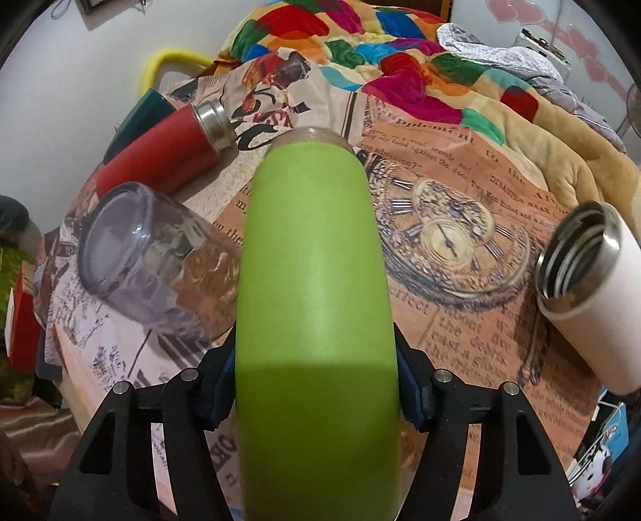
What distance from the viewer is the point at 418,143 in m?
0.261

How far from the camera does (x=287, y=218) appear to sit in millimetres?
82

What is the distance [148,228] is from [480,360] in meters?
0.177

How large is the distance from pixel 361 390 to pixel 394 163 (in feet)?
0.506

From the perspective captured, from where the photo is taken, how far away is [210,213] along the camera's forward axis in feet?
0.564

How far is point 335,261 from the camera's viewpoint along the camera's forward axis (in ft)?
0.254

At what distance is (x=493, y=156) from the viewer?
238 mm

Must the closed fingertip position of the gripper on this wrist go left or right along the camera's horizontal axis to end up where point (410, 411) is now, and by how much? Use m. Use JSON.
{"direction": "right", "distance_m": 0.030}

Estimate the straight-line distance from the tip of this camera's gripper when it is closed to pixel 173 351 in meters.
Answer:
0.097

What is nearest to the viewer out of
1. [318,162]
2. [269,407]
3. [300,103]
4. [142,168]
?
[269,407]

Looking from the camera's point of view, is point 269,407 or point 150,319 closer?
point 269,407

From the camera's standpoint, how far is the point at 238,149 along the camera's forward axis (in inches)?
7.50

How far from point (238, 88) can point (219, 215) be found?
36.1 centimetres

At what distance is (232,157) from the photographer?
188mm

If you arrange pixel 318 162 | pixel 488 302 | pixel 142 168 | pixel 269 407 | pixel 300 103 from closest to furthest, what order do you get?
1. pixel 269 407
2. pixel 318 162
3. pixel 488 302
4. pixel 142 168
5. pixel 300 103

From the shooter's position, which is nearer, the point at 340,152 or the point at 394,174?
the point at 340,152

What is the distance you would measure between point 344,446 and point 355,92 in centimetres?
40.7

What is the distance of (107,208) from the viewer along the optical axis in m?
0.082

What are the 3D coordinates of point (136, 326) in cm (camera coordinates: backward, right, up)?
(-14.9, -13.4, -4.7)

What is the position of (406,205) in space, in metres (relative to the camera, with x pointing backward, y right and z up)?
(-0.150, 0.061, 0.039)

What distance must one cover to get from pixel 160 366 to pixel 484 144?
41.6 centimetres

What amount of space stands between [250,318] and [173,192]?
15.9 cm

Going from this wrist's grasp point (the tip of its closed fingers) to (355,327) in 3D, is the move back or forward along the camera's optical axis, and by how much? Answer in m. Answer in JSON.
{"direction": "back", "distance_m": 0.057}

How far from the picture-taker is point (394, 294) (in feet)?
0.438

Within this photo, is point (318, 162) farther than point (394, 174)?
No

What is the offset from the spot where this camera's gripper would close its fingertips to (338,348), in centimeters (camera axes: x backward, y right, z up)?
(6.2, 0.6, 1.3)

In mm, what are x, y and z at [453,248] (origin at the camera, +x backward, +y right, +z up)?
(-136, 88, 10)
